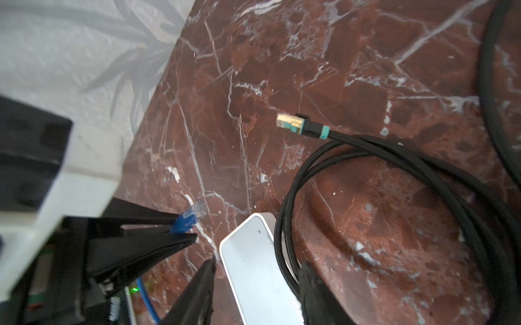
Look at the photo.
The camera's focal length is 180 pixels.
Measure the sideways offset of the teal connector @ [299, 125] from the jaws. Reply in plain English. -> I'd say 3.9 centimeters to the right.
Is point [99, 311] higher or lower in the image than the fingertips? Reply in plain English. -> In the image, point [99, 311] appears lower than the fingertips.
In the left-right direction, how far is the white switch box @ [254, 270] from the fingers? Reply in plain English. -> Around 0.2 centimeters to the right.
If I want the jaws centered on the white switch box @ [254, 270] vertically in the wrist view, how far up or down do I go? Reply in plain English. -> 7.6 centimeters down.
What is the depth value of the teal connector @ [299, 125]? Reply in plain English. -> Estimated at 15.0 centimeters.
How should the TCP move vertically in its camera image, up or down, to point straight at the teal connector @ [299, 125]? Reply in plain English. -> Go up.
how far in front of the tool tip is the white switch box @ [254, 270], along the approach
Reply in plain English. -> About 5.2 centimeters along the axis.
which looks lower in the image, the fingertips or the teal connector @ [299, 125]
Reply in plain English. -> The fingertips are lower in the image.
